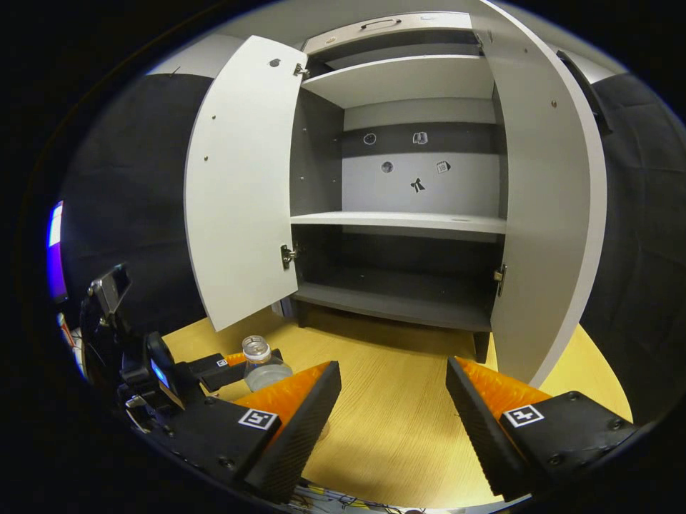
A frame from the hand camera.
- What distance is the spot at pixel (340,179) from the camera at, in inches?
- I'd estimate 27.7 in.
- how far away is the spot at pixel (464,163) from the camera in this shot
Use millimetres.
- That's 506 mm.
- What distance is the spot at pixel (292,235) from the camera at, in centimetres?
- Roughly 56.0 cm.
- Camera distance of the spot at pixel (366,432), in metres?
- That's 0.278 m.
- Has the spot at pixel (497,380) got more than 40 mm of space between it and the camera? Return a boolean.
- True
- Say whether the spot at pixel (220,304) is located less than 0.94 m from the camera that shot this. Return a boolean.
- True
